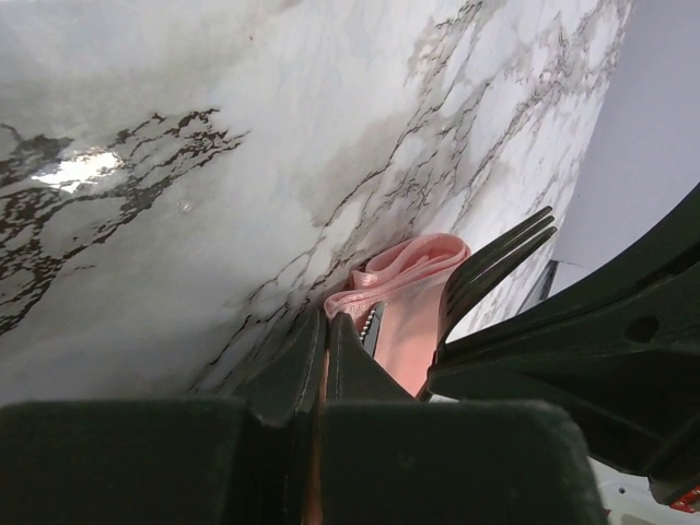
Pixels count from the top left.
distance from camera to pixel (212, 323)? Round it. 11 centimeters.
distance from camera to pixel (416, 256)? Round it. 18 centimeters.
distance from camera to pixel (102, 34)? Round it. 7 centimeters.
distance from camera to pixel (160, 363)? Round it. 10 centimeters.
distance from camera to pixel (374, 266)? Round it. 17 centimeters.
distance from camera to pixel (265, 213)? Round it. 11 centimeters.
